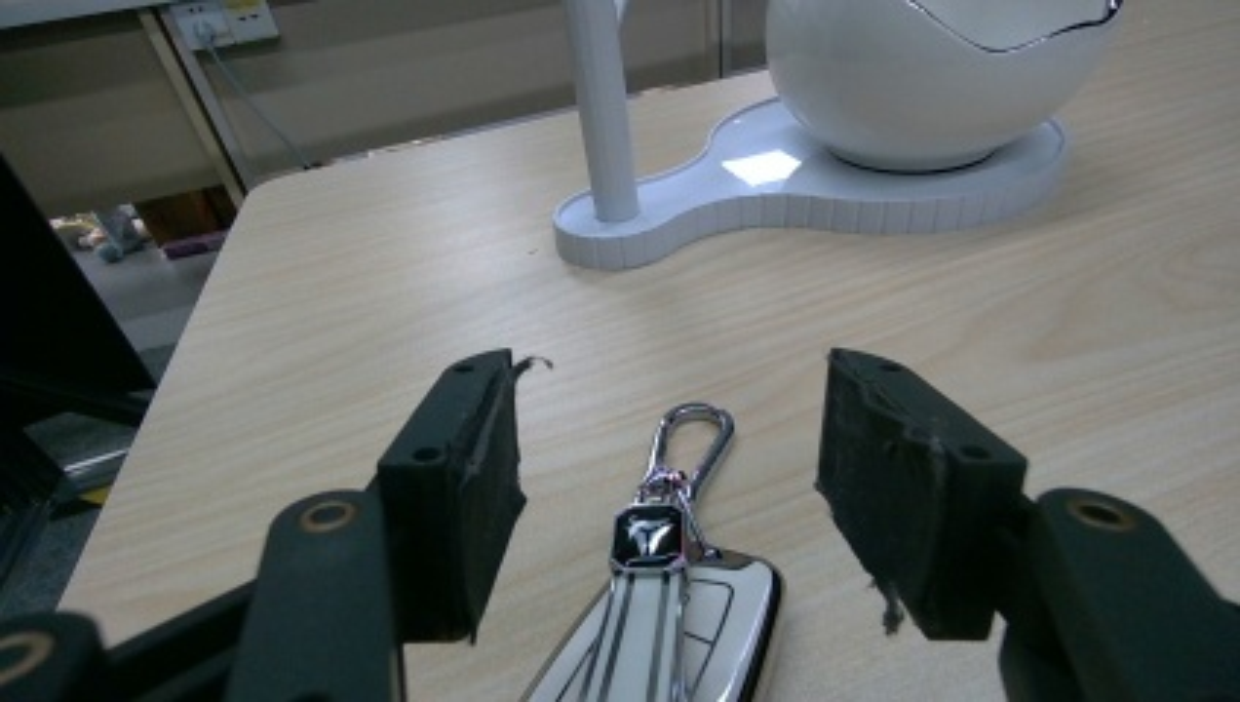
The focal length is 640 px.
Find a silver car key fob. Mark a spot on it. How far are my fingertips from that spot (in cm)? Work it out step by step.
Where the fingertips would meet: pixel (674, 393), depth ≈ 11.4 cm
Silver car key fob: pixel (665, 586), depth ≈ 12.6 cm
Ahead = object depth − fingertip depth = 12.6 − 11.4 = 1.2 cm
Right of the fingertips ≈ -0.1 cm
Down from the fingertips ≈ 3.9 cm
Total distance = √(ahead² + right² + down²) = √(1.2² + (-0.1)² + 3.9²) = 4.1 cm
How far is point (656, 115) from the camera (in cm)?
43.2
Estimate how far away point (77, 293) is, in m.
0.95
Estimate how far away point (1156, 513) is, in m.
0.15
